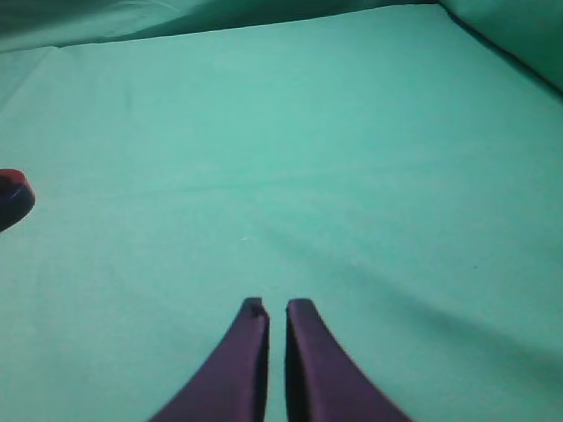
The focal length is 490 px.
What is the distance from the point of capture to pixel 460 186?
0.342 meters

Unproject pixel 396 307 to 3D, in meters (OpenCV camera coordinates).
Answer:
(0.025, 0.021, 0.109)

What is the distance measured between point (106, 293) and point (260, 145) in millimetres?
171

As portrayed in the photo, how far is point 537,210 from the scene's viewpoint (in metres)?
0.318

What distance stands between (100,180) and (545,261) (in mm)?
316

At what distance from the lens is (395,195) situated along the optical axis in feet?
1.121

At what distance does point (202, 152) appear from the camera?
40.2 centimetres

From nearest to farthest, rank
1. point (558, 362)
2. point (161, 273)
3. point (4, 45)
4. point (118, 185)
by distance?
point (558, 362), point (161, 273), point (118, 185), point (4, 45)

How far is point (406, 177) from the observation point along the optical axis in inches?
13.96

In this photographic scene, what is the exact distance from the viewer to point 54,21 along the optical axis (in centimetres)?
59.6

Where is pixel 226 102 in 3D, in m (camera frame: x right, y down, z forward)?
(-0.053, -0.104, 0.461)

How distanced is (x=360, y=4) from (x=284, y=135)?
0.922 ft

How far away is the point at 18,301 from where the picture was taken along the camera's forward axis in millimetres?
299

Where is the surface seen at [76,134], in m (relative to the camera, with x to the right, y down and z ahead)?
(-0.186, -0.069, 0.440)

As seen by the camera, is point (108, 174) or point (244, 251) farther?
point (108, 174)

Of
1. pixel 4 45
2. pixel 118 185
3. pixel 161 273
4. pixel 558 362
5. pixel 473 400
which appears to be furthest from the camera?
pixel 4 45

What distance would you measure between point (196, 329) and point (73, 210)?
0.500ft

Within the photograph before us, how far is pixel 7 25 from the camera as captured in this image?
596 millimetres

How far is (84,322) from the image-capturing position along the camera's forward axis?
11.15 inches

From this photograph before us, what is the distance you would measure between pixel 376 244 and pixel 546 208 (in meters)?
0.114

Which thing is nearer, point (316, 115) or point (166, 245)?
point (166, 245)

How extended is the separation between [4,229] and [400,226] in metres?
0.279

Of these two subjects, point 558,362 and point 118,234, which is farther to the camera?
point 118,234
